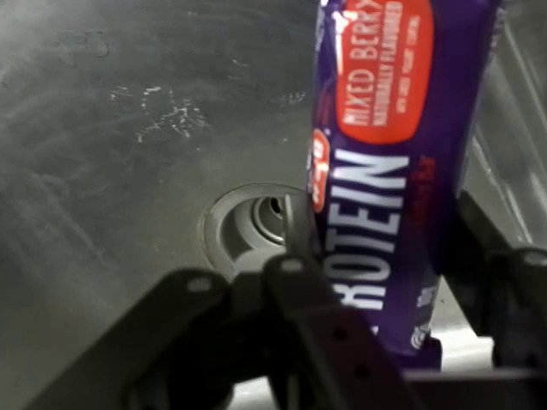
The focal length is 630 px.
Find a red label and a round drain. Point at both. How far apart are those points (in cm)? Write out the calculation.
Red label: at (384, 24), depth ≈ 12.1 cm
Round drain: at (243, 226), depth ≈ 47.7 cm
Gap in the image plane ≈ 8.3 cm
Depth gap = 47.7 - 12.1 = 35.6 cm
Total distance = sqrt(gap in the image plane^2 + depth gap^2) = sqrt(8.3^2 + 35.6^2) = 36.6 cm
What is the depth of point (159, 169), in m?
0.429
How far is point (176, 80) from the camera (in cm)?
38.5
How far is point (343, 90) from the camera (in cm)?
13.0
